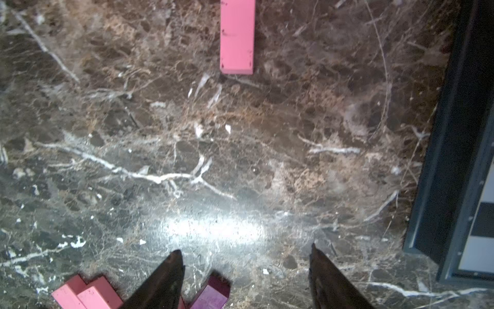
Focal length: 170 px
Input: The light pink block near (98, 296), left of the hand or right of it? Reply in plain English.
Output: With the gripper as reference, the light pink block near (98, 296) sits to the left.
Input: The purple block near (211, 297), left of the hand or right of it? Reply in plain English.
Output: With the gripper as reference, the purple block near (211, 297) sits to the left.
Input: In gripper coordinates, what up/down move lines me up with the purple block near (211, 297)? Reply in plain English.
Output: For the arm to point straight at the purple block near (211, 297), its up/down shift in the gripper's own frame is 13.2 centimetres down.
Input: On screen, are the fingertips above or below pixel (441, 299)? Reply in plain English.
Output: The fingertips appear above pixel (441, 299) in the camera image.
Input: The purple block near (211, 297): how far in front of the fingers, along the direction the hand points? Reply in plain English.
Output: The forward distance from the fingertips along the tool axis to the purple block near (211, 297) is 4.8 centimetres.
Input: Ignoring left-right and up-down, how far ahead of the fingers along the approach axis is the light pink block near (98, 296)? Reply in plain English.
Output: The gripper's remaining advance to be level with the light pink block near (98, 296) is 5.3 centimetres.
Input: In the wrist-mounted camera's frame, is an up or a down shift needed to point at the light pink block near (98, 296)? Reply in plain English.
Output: For the jaws to point directly at the light pink block near (98, 296), the camera frame direction is down.
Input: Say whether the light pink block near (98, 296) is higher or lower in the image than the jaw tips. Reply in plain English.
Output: The light pink block near (98, 296) is lower in the image.
